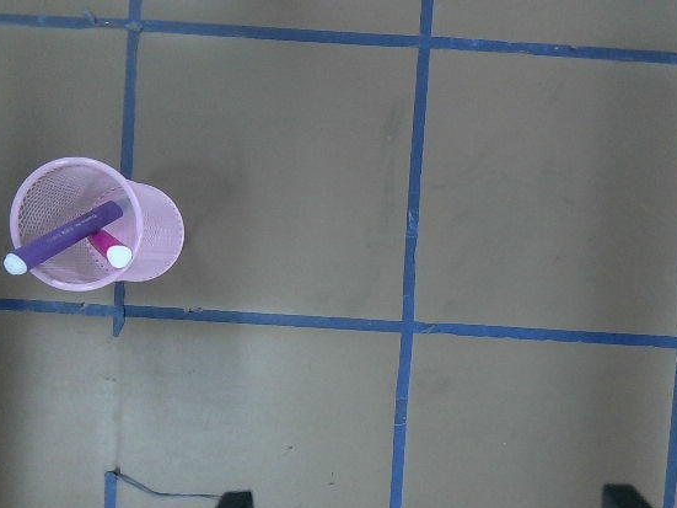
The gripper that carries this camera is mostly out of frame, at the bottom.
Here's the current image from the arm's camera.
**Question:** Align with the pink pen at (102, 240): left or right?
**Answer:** From what I can see, left.

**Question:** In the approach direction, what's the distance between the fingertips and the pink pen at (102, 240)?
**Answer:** 10.1 in in the pointing direction.

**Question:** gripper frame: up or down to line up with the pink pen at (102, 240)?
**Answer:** It's up.

